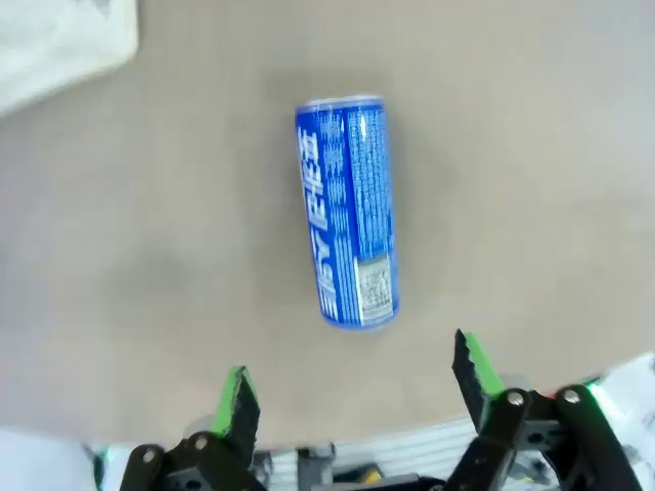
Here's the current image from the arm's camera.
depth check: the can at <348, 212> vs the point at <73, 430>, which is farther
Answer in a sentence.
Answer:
Looking at the can at <348, 212> and the point at <73, 430>, the one further back is the point at <73, 430>.
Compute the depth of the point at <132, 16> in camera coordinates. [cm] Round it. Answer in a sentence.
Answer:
Measured from the camera, the point at <132, 16> is 19 centimetres away.
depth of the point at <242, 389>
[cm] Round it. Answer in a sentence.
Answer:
The point at <242, 389> lies at roughly 12 centimetres from the camera.
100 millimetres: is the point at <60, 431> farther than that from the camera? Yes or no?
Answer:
Yes
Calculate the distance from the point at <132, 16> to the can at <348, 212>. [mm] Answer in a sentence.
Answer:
distance from the point at <132, 16> to the can at <348, 212> is roughly 195 millimetres
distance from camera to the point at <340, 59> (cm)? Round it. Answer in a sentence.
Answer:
In camera coordinates, the point at <340, 59> has a depth of 21 centimetres.
